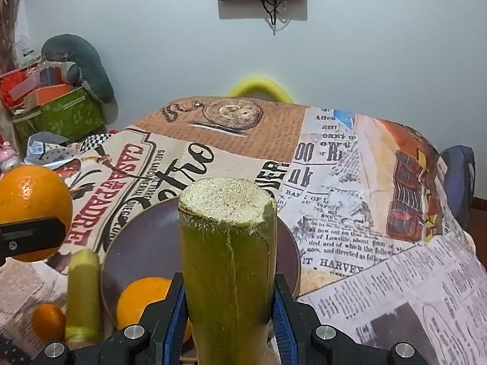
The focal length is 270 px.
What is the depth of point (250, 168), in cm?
42.8
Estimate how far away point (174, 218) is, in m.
0.30
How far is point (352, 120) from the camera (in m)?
0.48
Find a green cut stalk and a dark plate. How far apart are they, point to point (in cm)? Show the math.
Green cut stalk: pixel (228, 220), depth ~ 8.3 cm
Dark plate: pixel (146, 247), depth ~ 27.8 cm
Gap in the image plane ~ 9.2 cm
Depth gap = 27.8 - 8.3 = 19.5 cm
Distance = sqrt(gap in the image plane**2 + depth gap**2) = sqrt(9.2**2 + 19.5**2) = 21.6 cm
